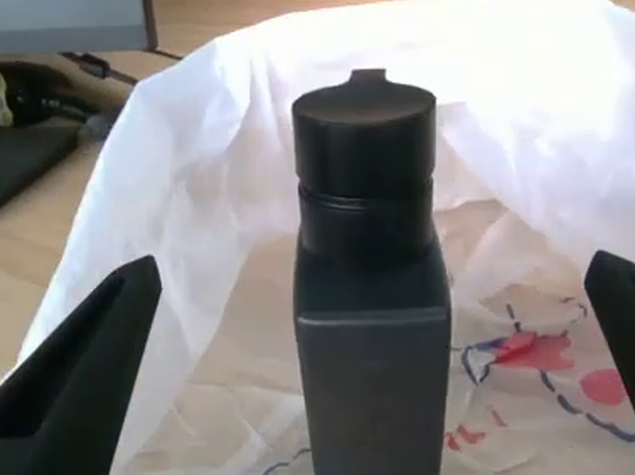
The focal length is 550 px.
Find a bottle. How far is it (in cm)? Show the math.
Pixel: (369, 364)
Edges: (295, 320), (450, 320)
Span in the image = 450 − 295 = 155 px
True span ≈ 3.2 cm
Distance = focal length × true span ÷ span in the image = 550 × 3.2 ÷ 155 = 11.4 cm
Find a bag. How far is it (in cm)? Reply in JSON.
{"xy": [558, 177], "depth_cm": 22.6}
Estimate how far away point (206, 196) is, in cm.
24.8
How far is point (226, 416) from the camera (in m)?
0.222
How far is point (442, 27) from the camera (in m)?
0.223
